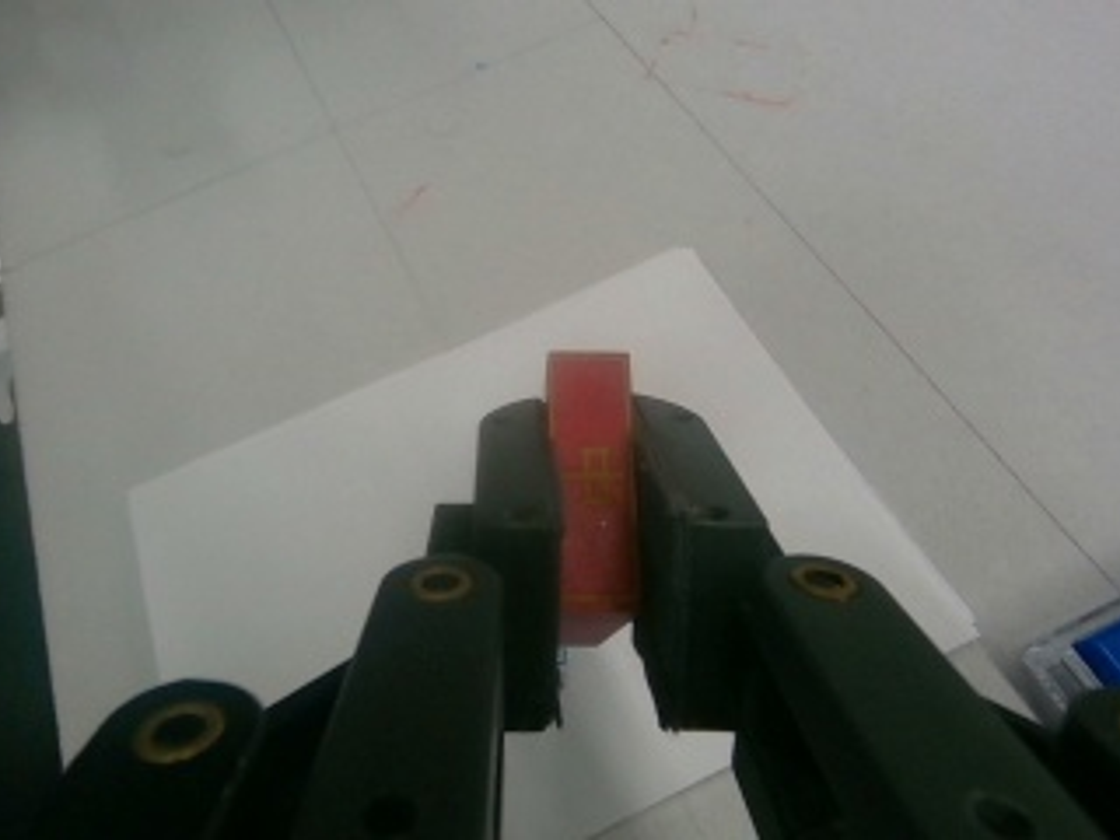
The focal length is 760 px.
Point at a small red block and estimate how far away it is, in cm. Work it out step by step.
Pixel: (589, 460)
Edge pixels: (587, 350), (600, 643)
Size in pixels = sqrt((600 - 587)**2 + (643 - 350)**2) = 293 px
True size ~ 4.0 cm
Depth = focal length * true size / size in pixels = 760 * 4.0 / 293 = 10.4 cm
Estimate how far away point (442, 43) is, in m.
0.243
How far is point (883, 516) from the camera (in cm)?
15.3
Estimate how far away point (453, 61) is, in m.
0.238
